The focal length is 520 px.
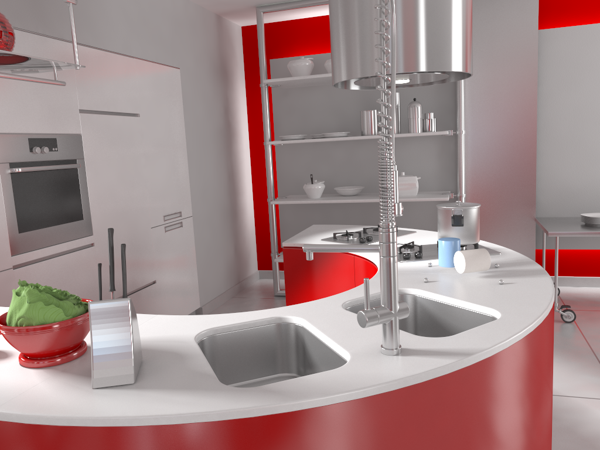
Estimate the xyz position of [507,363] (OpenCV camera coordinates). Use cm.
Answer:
(51, 34, 128)

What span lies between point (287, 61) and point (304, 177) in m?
1.08

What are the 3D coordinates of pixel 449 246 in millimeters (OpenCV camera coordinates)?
(552, 79, 1916)

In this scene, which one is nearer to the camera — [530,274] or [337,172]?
[530,274]

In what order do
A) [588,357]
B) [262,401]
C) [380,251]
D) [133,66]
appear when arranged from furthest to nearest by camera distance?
[133,66] > [588,357] > [380,251] > [262,401]

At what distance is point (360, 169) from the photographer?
479 centimetres

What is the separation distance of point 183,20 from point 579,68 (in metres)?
3.18

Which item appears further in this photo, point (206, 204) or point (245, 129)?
point (245, 129)

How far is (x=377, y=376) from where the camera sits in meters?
1.11

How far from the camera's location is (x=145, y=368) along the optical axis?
3.98ft

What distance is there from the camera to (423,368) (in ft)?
3.72

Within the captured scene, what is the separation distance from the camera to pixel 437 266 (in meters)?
2.03

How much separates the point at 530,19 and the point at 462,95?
82cm

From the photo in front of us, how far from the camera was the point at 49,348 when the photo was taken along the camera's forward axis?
1.24 meters

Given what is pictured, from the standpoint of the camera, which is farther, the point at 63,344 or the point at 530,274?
the point at 530,274

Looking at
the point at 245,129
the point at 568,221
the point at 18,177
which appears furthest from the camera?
the point at 245,129

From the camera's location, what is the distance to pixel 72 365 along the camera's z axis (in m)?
1.26

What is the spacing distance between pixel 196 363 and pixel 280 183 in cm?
388

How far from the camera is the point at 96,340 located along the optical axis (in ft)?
3.75

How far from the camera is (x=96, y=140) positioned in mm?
3139

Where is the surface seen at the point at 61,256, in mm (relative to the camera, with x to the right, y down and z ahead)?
(-1313, 176, 2858)

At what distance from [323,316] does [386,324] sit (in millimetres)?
337

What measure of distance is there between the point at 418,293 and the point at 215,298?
3.11m
